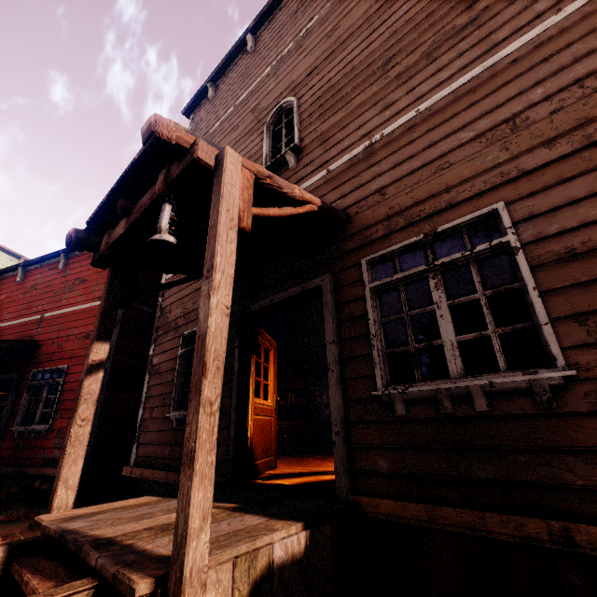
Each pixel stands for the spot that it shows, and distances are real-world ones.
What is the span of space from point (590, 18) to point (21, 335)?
13.2 meters

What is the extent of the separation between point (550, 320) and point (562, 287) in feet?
0.84

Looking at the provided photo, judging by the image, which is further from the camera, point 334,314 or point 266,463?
point 266,463

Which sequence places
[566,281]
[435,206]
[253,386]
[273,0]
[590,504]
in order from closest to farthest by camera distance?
[590,504], [566,281], [435,206], [253,386], [273,0]

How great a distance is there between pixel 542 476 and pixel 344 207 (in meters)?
3.21

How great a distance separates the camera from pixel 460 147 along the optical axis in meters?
3.06

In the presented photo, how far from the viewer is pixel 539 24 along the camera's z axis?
2.87 m

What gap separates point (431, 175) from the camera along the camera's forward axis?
3195mm

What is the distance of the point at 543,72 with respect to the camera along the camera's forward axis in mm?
2719

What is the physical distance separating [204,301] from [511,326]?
92.3 inches

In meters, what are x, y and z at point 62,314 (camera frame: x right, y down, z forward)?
(-6.84, 0.47, 8.67)

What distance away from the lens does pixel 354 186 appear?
388 cm

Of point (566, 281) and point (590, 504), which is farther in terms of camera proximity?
point (566, 281)

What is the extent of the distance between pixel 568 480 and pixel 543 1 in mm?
4243

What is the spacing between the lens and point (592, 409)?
6.26ft

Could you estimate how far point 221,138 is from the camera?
741cm

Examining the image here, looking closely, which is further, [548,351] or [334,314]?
[334,314]

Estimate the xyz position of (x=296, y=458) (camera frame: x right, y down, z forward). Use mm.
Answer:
(-53, 3611, 6738)

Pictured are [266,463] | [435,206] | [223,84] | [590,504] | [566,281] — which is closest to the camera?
[590,504]

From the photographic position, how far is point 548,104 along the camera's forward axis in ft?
8.59

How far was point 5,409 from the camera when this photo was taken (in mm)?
7879

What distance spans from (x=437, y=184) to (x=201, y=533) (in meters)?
3.42

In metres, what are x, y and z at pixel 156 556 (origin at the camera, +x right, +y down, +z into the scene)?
(-0.77, 1.39, 1.61)
